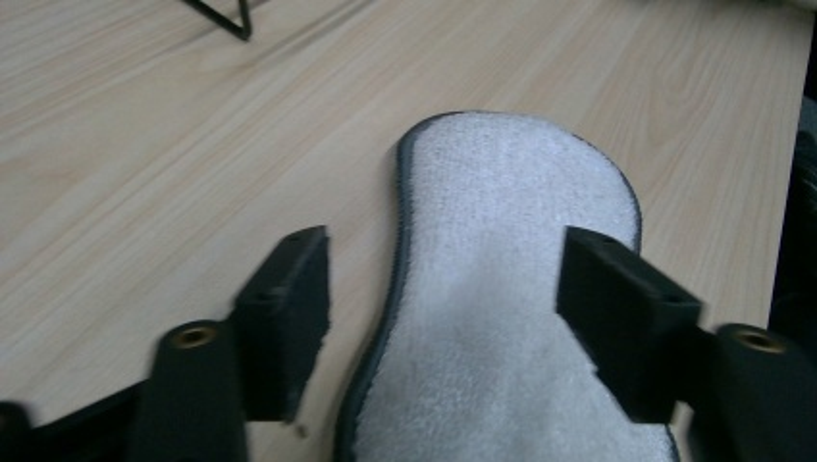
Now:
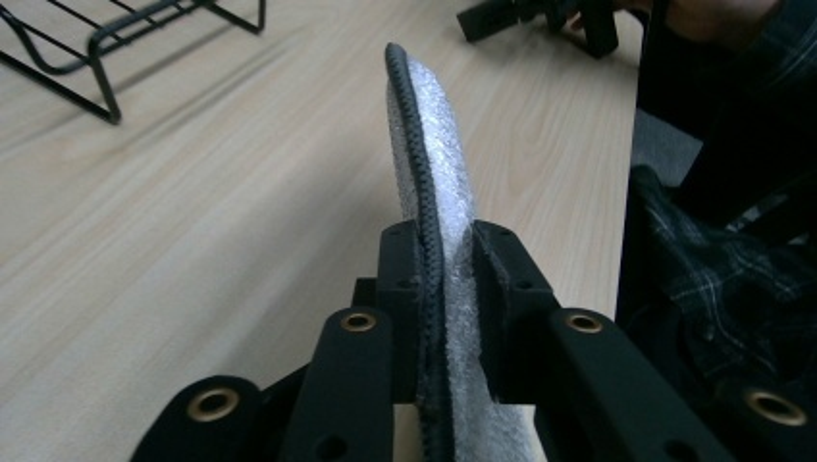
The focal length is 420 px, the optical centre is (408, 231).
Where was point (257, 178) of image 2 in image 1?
[379, 103]
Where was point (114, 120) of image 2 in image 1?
[245, 36]
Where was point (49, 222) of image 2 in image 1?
[187, 128]
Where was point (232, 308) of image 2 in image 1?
[353, 230]
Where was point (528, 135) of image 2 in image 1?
[673, 82]
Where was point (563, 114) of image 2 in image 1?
[715, 61]
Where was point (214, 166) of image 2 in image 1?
[338, 88]
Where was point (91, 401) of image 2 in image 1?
[222, 300]
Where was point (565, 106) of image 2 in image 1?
[718, 53]
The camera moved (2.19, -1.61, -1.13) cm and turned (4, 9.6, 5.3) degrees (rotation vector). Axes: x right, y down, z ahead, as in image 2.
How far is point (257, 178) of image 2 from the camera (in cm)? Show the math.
Match in image 1: (379, 103)
Lens distortion: small
Without the rotation = (379, 103) rotated by (-4, -9.6, -5.3) degrees = (297, 138)
Parallax in x = 297 - 257 = 40 px
Pixels from centre = 297 - 408 = -111 px
Depth = (focal length * move right - pixels from centre * move ahead) / parallax = (420 * 2.19 - (-111) * (-1.13)) / 40 = (919.8 - 125.43) / 40 = 794.37 / 40 = 19.9 cm
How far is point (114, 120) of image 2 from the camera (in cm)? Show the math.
Match in image 1: (245, 36)
Lens distortion: small
Without the rotation = (245, 36) rotated by (-4, -9.6, -5.3) degrees = (146, 75)
Parallax in y = 75 - 120 = -45 px
Pixels from centre = 75 - 231 = -156 px
Depth = (focal length * move down - pixels from centre * move ahead) / parallax = (420 * (-1.61) - (-156) * (-1.13)) / (-45) = (-676.2 - 176.28) / (-45) = -852.48 / (-45) = 18.9 cm
